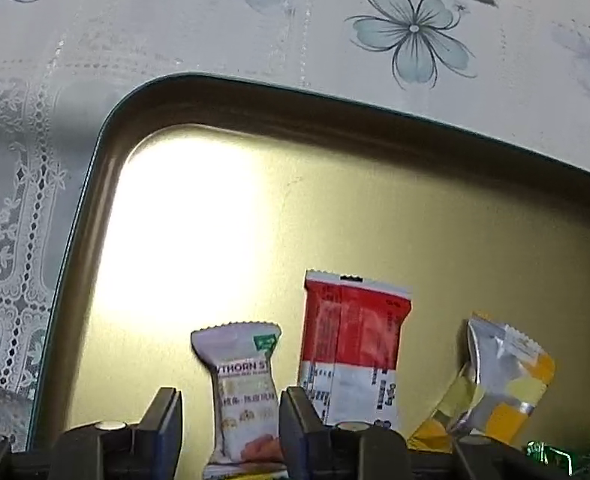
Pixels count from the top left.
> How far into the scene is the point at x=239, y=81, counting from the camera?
22.7 cm
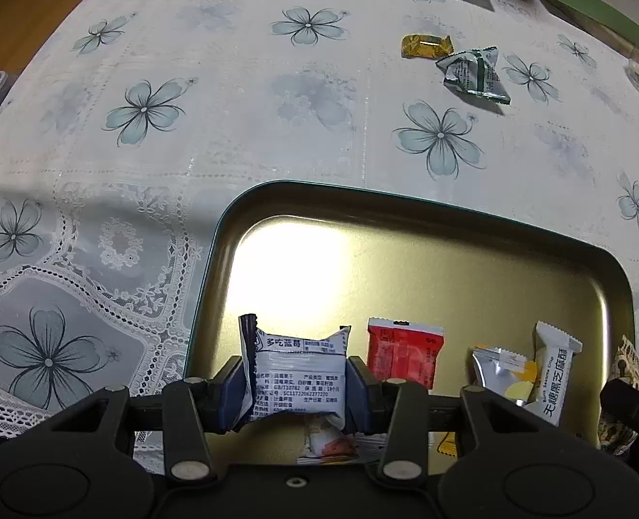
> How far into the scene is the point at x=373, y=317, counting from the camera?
21.7 cm
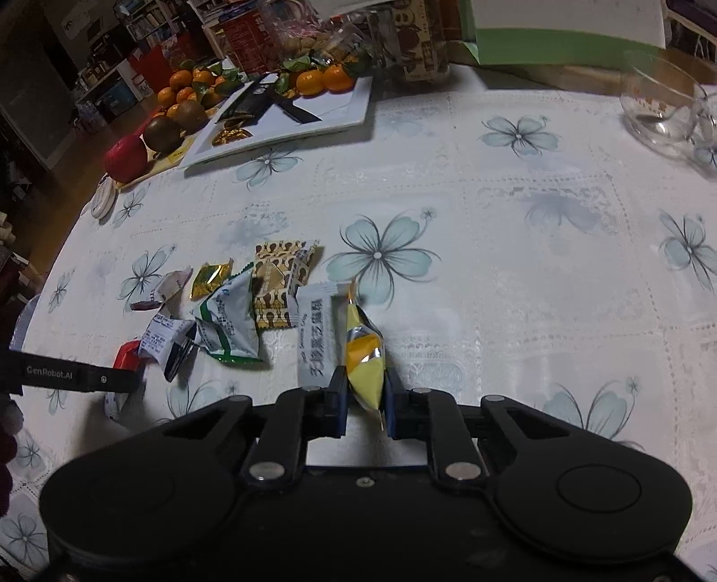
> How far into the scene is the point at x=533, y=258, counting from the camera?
19.9 cm
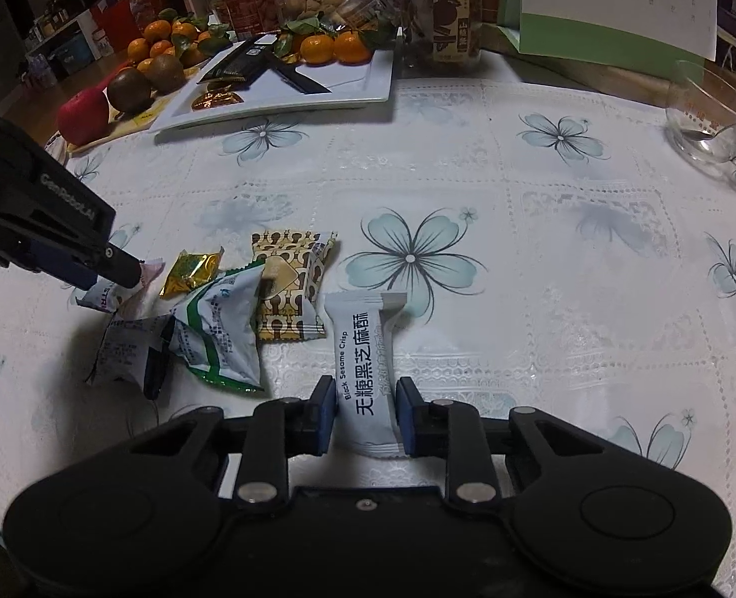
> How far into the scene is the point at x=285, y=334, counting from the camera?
18.8 cm
